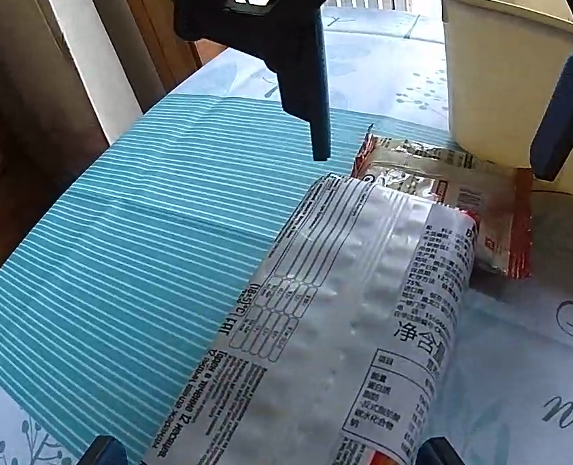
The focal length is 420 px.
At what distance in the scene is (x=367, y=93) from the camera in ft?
0.85

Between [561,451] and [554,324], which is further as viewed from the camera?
[554,324]

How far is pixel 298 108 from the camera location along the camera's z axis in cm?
13.6

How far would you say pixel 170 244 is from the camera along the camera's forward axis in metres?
0.19

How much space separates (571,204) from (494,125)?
0.176 ft

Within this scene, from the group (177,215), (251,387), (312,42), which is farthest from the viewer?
(177,215)

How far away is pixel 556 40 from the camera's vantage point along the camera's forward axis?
0.420 ft

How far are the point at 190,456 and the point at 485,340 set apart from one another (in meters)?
0.11

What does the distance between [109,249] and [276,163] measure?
0.10 metres

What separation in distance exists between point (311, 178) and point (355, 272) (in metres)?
0.10

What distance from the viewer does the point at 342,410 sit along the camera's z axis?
0.09m

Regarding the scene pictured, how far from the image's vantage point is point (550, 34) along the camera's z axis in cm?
12.8

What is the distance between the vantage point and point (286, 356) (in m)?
0.10

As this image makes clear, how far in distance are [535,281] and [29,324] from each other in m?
0.23

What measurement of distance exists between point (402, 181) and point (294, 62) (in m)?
0.08

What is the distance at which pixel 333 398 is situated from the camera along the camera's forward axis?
0.294 feet

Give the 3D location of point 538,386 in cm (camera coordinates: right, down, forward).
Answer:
(8.8, 4.7, 11.9)

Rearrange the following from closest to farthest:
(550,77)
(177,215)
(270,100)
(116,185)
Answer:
(550,77) < (177,215) < (116,185) < (270,100)

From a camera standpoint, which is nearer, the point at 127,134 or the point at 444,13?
the point at 444,13

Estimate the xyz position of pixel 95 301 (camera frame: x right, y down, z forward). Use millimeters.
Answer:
(-88, 29, 178)

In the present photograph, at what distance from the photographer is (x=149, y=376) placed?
0.15 metres

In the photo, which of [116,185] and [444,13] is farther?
[116,185]

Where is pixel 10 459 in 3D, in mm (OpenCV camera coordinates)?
(-116, 88, 128)
